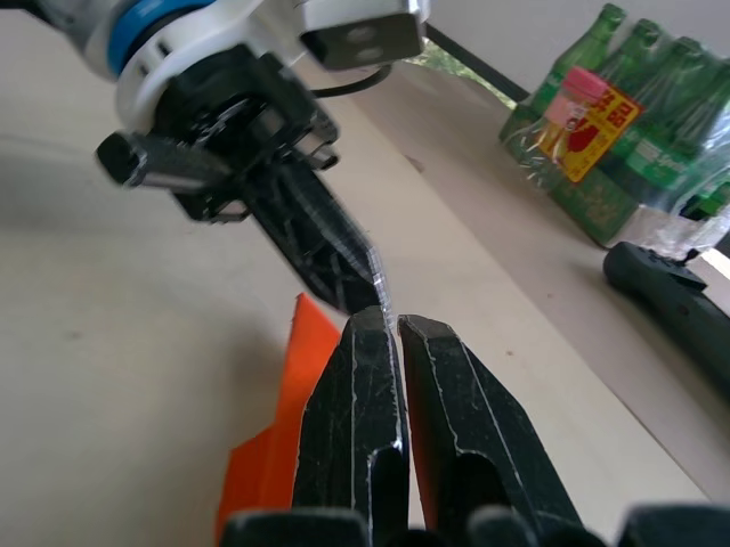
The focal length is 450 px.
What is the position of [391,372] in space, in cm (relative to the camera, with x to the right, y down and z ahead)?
(0.4, 1.6, 7.1)

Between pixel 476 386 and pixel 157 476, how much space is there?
119 millimetres

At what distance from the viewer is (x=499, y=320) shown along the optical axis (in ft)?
0.864

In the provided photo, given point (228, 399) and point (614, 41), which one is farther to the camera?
point (614, 41)

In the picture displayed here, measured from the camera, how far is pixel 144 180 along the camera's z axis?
0.125m

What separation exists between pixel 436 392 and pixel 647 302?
1.264 ft

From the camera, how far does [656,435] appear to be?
0.793 ft

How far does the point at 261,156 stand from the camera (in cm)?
15.5

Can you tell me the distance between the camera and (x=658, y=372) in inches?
11.63

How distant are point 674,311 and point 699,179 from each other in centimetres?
14.0

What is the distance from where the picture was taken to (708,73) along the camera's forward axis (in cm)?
35.2

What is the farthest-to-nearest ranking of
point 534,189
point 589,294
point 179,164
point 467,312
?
1. point 534,189
2. point 589,294
3. point 467,312
4. point 179,164

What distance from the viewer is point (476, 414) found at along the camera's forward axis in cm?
6.5

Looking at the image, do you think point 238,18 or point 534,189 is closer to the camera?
point 238,18

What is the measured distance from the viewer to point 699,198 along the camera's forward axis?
1.275 feet

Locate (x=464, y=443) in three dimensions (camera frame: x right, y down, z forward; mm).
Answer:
(14, 24, 61)

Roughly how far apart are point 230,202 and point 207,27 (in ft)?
0.194

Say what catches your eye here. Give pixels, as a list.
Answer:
- paper [268,474]
